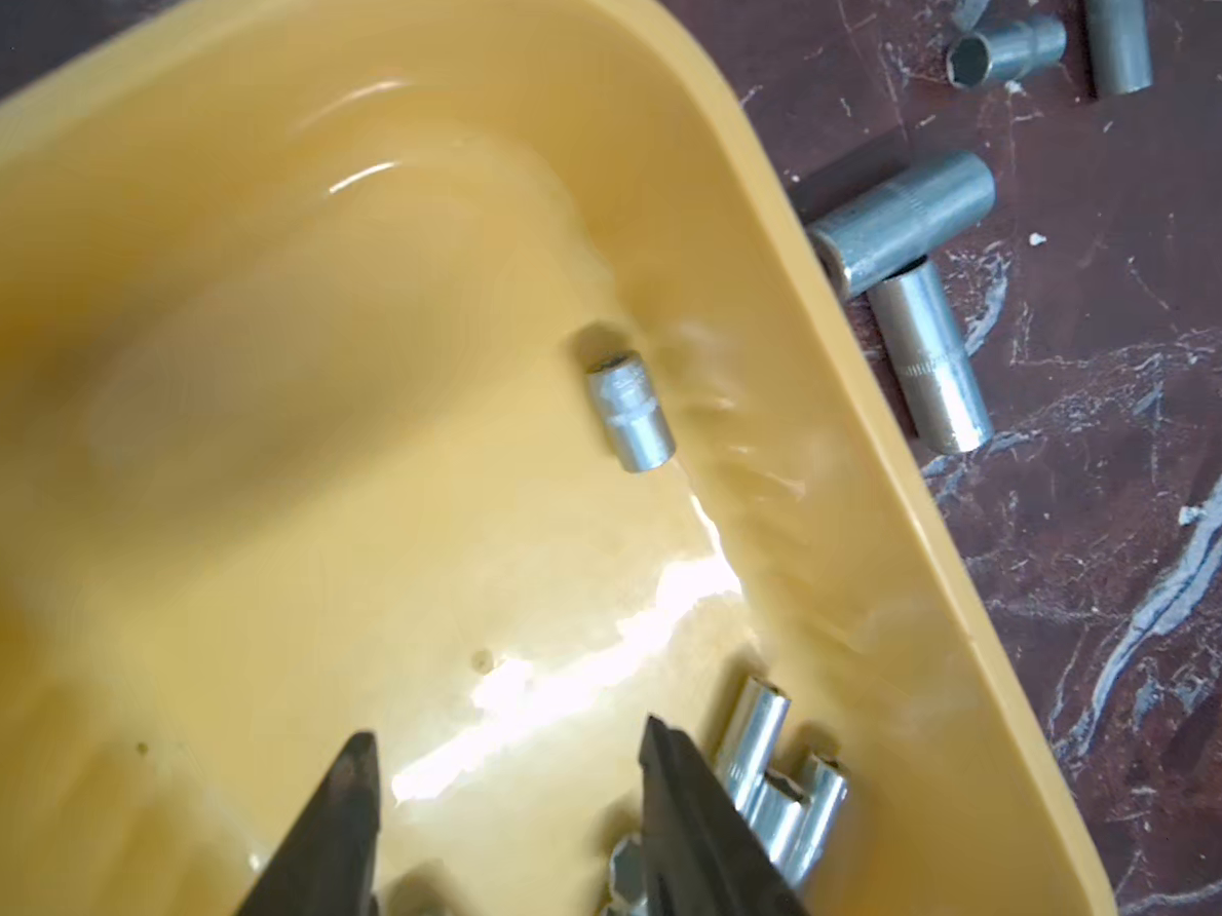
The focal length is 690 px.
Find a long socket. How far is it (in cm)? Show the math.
Location: (938, 198)
Edges: (885, 182), (927, 254)
Apparent size = √((927 − 885)² + (254 − 182)²) = 83 px
Actual size ≈ 1.9 cm
Depth = focal length × actual size / apparent size = 690 × 1.9 / 83 = 15.8 cm
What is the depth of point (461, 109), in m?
0.145
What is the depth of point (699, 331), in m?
0.148
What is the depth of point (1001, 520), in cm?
20.2
